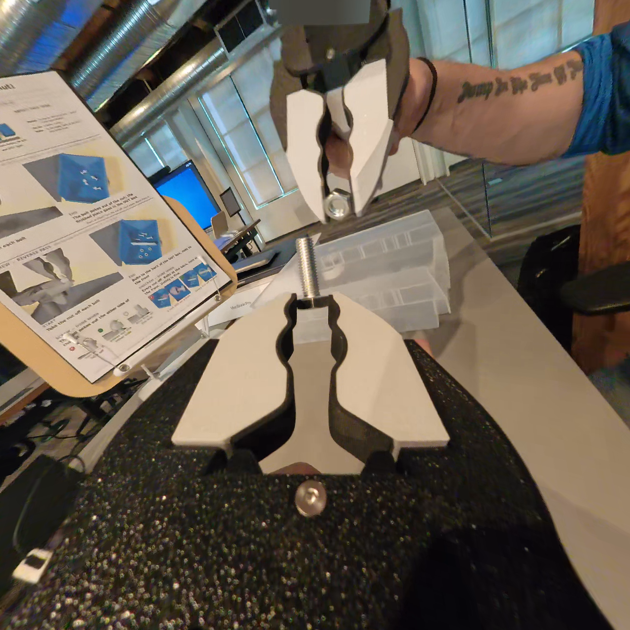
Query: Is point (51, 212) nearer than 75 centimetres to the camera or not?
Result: yes
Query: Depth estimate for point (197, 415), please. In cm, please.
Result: about 6.8 centimetres
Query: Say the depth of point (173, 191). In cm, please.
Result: about 429.9 centimetres
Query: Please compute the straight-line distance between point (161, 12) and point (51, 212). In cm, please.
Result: about 353.5 centimetres
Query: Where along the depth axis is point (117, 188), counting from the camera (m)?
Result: about 0.461 metres
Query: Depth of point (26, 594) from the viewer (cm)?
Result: about 32.6 centimetres
